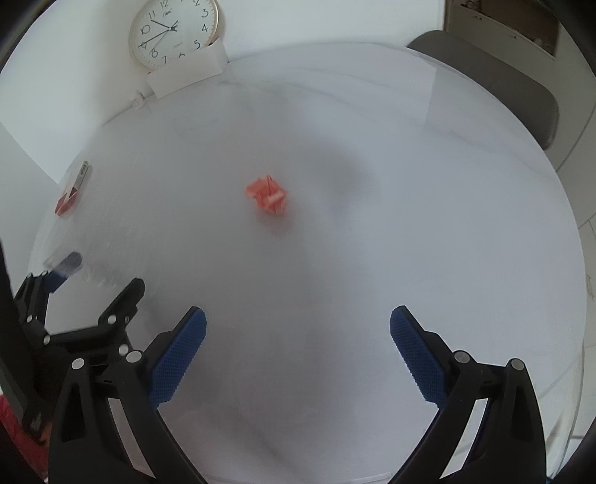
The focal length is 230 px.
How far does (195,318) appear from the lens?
0.10 metres

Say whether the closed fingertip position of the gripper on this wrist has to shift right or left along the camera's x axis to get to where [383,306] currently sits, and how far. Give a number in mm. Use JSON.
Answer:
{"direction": "right", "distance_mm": 65}

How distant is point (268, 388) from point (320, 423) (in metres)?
0.05

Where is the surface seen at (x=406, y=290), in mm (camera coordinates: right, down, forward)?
(86, 35, 164)

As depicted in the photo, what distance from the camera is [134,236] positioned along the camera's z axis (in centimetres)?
23.3

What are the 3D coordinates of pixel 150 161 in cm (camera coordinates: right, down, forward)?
(-23.4, -13.5, 29.5)

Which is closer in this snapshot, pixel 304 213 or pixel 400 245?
pixel 400 245

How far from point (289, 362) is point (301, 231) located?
109 millimetres

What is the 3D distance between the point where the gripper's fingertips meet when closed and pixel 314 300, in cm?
4.6

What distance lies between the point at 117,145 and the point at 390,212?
1.822ft

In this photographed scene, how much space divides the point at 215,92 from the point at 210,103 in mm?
46

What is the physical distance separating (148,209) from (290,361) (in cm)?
24.6

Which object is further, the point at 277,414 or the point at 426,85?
the point at 426,85

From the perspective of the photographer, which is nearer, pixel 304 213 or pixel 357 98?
pixel 304 213

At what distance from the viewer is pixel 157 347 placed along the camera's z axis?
2.76 inches

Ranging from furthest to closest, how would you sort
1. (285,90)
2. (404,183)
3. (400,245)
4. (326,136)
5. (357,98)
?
(285,90)
(357,98)
(326,136)
(404,183)
(400,245)

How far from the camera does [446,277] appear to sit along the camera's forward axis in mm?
162

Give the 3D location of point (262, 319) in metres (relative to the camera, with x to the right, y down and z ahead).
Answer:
(-0.027, 0.057, 0.173)

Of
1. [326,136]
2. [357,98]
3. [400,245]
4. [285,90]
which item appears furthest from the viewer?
[285,90]

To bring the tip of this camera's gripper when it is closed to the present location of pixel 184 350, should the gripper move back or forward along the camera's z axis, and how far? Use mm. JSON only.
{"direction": "back", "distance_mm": 47}

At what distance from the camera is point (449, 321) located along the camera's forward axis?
0.15 m

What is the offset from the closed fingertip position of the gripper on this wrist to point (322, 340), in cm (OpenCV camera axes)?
(1.8, 3.3, 3.1)

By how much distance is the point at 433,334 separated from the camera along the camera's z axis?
0.08 meters

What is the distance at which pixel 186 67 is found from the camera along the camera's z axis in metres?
0.38

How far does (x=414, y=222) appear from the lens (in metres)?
0.19

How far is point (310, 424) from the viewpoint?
13.3cm

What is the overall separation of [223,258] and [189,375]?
0.11 meters
